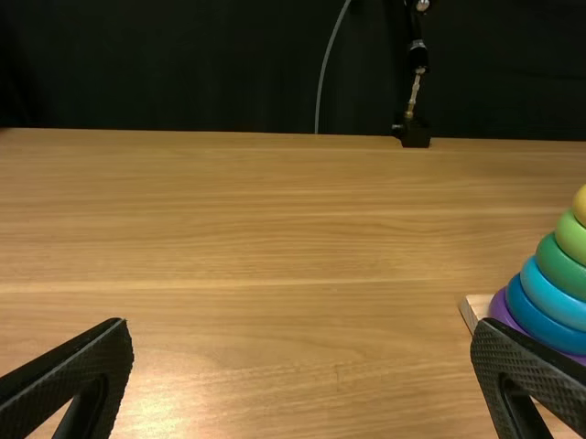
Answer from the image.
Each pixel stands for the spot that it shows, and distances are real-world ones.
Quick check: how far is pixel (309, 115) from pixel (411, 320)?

47.3 cm

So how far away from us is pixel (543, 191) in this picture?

49.1 cm

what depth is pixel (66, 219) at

37.4 cm

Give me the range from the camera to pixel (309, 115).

67.0 cm

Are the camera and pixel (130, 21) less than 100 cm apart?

Yes

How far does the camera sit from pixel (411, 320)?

29.1 cm

